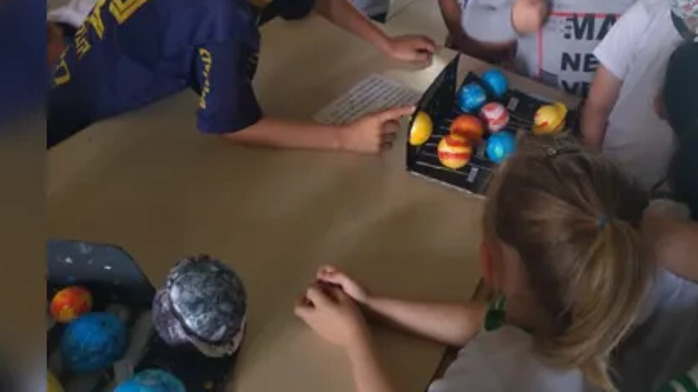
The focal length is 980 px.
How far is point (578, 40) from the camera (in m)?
1.739
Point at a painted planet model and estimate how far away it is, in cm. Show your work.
Pixel: (201, 306)
Edges: (182, 259), (222, 356)
Apparent size = √((222 - 182)² + (356 - 259)²) = 105 px
Physical size ≈ 11.1 cm
Depth = focal length · physical size / apparent size = 980 · 11.1 / 105 = 103.6 cm
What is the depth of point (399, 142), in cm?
147.1
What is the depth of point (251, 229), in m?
1.257
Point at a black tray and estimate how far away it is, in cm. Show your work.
Pixel: (445, 117)
Edges: (406, 164), (535, 95)
Apparent size = √((535 - 406)² + (164 - 95)²) = 146 px
Physical size ≈ 22.3 cm
Depth = focal length · physical size / apparent size = 980 · 22.3 / 146 = 149.7 cm
